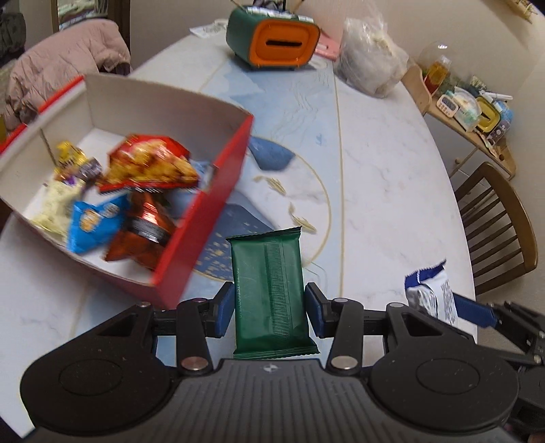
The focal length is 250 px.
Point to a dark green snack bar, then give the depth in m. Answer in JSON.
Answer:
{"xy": [269, 290], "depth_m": 0.156}

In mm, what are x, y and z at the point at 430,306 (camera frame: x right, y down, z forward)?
(122, 60, 159)

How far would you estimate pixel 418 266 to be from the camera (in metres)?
0.344

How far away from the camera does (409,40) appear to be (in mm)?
688

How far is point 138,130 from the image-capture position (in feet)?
1.040

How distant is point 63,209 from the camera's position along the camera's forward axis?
0.224 m

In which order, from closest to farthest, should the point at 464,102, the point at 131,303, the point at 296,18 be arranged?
the point at 131,303 → the point at 296,18 → the point at 464,102

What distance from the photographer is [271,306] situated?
152 millimetres

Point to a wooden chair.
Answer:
(494,225)

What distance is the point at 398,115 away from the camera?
595 mm

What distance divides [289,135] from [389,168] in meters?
0.203

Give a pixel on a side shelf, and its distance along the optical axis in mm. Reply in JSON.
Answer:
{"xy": [477, 141], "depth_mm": 689}

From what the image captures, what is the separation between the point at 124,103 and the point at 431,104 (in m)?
0.911

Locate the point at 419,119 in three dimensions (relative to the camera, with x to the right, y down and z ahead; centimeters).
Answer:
(45.1, -32.5, 62.5)

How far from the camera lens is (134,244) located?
0.683 feet

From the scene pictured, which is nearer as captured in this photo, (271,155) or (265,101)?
(271,155)

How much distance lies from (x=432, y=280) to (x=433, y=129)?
0.769 meters

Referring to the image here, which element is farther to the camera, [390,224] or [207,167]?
[390,224]

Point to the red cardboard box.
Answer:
(204, 218)

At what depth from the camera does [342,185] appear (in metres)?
0.387

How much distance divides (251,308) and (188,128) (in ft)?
0.808
